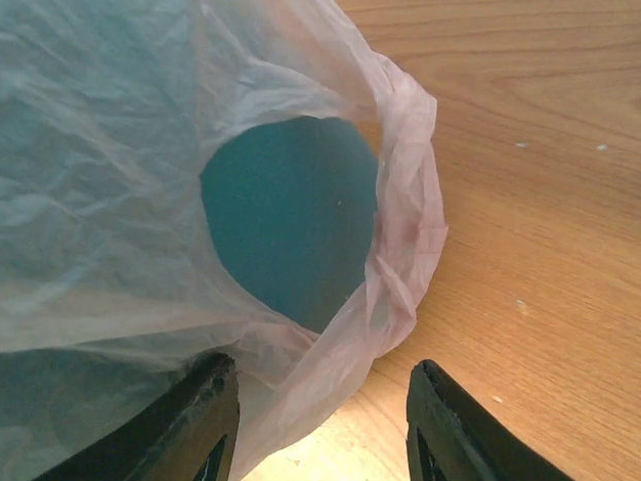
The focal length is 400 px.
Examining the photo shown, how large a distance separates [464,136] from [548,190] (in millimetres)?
55

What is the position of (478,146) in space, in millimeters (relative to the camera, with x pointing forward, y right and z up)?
(222, 88, 52)

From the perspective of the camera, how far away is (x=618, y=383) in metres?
0.169

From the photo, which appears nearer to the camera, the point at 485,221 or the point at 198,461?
the point at 198,461

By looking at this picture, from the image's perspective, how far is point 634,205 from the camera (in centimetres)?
17.8

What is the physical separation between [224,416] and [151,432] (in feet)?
0.076

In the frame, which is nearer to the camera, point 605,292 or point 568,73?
point 605,292

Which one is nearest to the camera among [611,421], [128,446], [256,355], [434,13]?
[128,446]

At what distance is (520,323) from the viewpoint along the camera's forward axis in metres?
0.193

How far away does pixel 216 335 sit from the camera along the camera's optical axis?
3.70 inches

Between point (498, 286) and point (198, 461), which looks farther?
point (498, 286)

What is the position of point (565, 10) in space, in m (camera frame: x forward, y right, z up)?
(0.211, 0.131, 0.123)

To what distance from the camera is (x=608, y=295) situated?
6.95 inches

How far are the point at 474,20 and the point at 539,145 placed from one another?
9.3 centimetres

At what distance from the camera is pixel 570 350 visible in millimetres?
180

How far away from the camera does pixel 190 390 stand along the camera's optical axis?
77mm

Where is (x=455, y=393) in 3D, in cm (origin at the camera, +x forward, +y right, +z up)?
(7.2, 2.4, -2.8)

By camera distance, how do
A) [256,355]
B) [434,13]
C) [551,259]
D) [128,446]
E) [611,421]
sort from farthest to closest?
[434,13] → [551,259] → [611,421] → [256,355] → [128,446]

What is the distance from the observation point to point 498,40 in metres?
0.228

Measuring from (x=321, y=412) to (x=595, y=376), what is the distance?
0.131 m

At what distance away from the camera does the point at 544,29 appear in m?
0.215

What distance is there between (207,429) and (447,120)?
216mm

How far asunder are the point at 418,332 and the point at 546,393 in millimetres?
66
